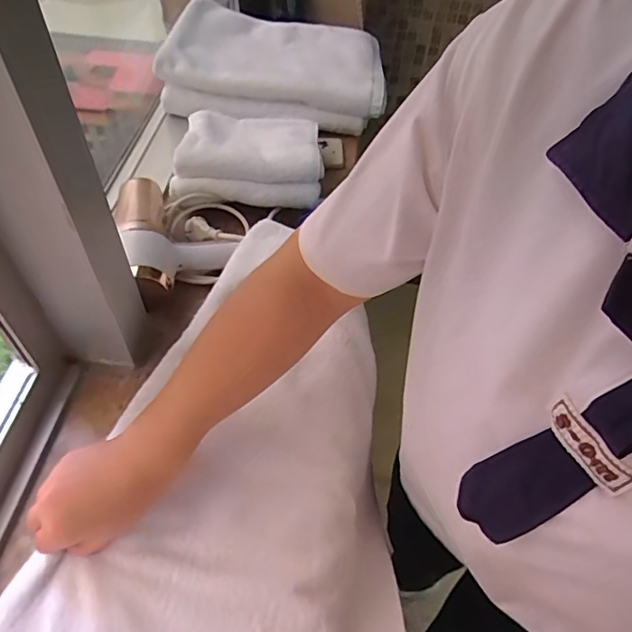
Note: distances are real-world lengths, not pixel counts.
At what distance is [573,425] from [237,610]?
315mm

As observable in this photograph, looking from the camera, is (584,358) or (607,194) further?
(584,358)

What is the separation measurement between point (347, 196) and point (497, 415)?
0.18m

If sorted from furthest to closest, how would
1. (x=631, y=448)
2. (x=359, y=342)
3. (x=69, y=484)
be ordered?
(x=359, y=342) → (x=69, y=484) → (x=631, y=448)

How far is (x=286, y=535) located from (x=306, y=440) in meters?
0.10

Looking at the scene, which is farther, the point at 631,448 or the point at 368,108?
the point at 368,108

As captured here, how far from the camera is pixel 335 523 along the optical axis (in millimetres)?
478

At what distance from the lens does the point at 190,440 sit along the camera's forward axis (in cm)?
42.3

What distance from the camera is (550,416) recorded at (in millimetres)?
266

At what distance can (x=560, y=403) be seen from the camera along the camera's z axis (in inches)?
10.17

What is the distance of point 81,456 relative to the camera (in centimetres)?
42.3

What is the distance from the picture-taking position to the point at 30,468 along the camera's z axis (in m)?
0.51

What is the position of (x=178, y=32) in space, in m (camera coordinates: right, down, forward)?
(-0.241, -0.497, 0.887)

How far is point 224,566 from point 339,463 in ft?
0.48

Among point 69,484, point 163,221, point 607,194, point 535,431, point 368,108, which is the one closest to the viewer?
point 607,194

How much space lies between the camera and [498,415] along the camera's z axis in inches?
11.52

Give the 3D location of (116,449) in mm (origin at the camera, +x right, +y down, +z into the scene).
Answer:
(-165, 110, 420)

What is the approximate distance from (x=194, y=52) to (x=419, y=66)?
0.73 metres

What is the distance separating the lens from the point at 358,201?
35.3 centimetres

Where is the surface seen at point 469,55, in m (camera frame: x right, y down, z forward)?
(0.087, -0.147, 0.286)

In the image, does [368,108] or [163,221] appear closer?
[163,221]

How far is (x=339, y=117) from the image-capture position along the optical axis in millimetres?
851

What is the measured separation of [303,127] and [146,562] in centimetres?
62.6
